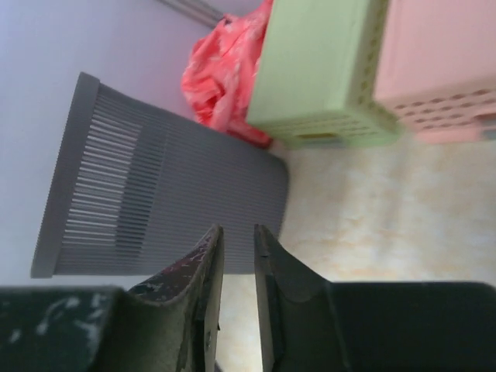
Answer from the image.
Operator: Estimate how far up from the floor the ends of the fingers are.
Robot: The drop is 20.7 centimeters.
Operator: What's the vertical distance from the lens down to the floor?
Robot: It's 28.2 centimeters up.
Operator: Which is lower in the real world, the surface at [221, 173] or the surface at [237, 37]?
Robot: The surface at [237, 37] is lower.
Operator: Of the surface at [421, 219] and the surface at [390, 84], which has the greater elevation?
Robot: It's the surface at [390, 84].
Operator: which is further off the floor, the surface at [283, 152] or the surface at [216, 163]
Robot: The surface at [216, 163] is higher.
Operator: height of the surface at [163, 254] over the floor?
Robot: Its height is 16.7 centimeters.
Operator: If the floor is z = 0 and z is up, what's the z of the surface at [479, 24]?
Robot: It's 8.4 centimeters up.
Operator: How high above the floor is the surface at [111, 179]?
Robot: It's 24.4 centimeters up.
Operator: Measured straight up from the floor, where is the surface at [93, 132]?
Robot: It's 27.2 centimeters up.
